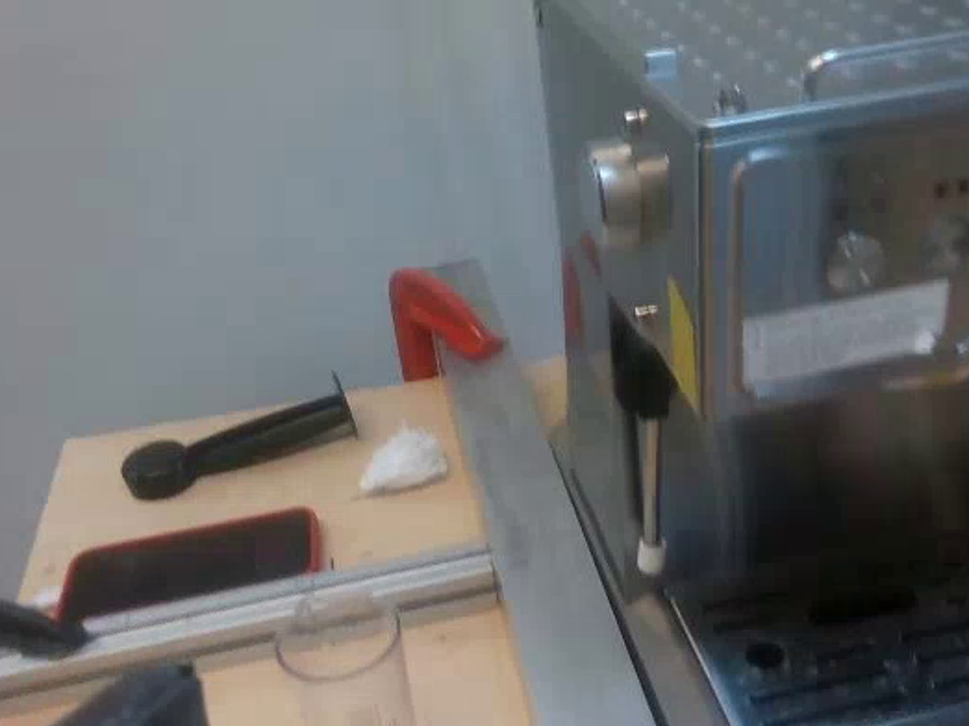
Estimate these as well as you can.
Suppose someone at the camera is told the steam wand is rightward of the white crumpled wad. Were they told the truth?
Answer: Yes
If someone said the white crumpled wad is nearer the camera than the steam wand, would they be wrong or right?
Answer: Wrong
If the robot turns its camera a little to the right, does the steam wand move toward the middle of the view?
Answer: Yes
